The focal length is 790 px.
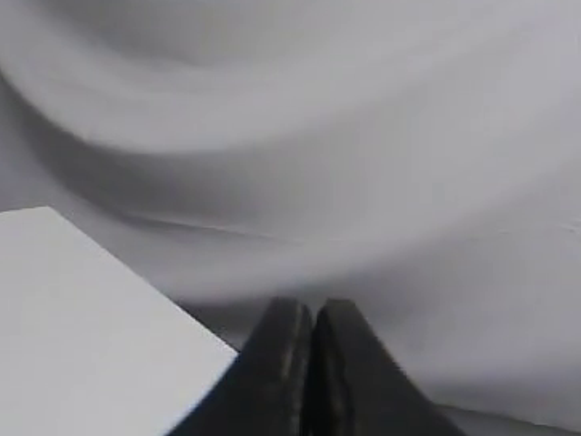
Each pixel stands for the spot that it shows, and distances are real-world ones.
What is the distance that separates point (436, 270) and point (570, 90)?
261 millimetres

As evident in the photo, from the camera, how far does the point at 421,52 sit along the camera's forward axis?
0.873m

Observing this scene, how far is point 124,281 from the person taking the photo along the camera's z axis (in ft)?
2.809

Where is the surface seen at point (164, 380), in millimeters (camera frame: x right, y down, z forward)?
(-113, 145, 720)

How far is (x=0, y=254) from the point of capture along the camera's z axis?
0.857 m

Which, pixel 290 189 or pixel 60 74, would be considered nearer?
pixel 290 189

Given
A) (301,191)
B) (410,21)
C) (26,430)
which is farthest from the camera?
(301,191)

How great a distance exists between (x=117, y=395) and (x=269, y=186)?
1.291 feet

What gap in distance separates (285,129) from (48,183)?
48.7cm

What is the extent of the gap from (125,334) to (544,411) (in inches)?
18.55

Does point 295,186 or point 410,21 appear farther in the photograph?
point 295,186

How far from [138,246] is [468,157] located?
21.28 inches

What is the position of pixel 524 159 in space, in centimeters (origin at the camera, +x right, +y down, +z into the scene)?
(24.9, -6.2, 83.6)

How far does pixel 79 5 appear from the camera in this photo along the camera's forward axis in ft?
3.650

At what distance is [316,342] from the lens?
0.336ft

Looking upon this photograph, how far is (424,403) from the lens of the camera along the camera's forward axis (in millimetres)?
86

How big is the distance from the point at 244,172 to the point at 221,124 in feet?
0.225

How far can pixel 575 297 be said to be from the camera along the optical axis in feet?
2.761

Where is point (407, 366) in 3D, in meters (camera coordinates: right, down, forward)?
(0.144, 0.182, 0.983)

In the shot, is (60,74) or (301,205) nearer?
(301,205)

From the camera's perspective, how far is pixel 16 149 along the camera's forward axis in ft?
4.214

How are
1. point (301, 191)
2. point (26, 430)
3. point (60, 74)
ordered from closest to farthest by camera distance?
1. point (26, 430)
2. point (301, 191)
3. point (60, 74)

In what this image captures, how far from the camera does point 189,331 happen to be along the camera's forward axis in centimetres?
79.9
